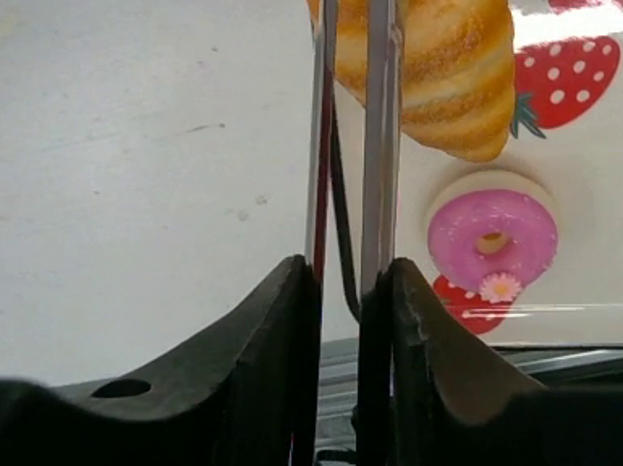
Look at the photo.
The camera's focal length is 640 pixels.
To grasp the pink doughnut, the gripper must open about 6.6 cm.
